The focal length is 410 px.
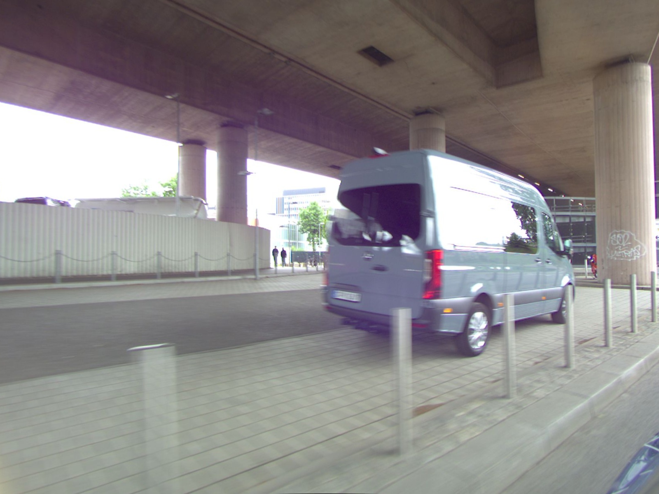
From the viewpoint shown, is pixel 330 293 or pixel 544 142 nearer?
pixel 330 293

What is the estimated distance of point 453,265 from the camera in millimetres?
4946

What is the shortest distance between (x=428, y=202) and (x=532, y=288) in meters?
2.94

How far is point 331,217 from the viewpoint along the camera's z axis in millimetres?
5964

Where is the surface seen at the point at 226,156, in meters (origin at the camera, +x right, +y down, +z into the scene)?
(-6.25, -5.27, 24.72)

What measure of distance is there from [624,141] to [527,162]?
20277 mm

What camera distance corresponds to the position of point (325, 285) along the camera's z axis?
605cm

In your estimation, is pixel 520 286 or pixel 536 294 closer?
pixel 520 286

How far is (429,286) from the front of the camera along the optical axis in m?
4.86

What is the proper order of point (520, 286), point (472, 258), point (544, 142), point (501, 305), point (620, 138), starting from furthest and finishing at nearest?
point (544, 142) > point (620, 138) > point (520, 286) > point (501, 305) > point (472, 258)

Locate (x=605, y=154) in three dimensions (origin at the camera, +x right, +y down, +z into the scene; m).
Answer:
(11.34, -3.67, 16.79)

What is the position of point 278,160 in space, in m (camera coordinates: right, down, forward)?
(-4.32, -7.04, 34.50)

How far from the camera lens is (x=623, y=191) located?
1621 centimetres

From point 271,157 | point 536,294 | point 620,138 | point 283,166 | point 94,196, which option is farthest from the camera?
point 283,166

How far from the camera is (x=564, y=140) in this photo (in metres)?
28.7

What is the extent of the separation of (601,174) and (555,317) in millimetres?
12158

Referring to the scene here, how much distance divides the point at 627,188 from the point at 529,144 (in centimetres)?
1485

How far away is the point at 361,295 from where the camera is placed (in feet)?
18.0

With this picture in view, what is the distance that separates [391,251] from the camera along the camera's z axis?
5102 millimetres

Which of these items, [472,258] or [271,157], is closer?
[472,258]

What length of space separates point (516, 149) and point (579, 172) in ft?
41.1

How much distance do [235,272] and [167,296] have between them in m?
8.93

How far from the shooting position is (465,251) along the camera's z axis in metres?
5.14
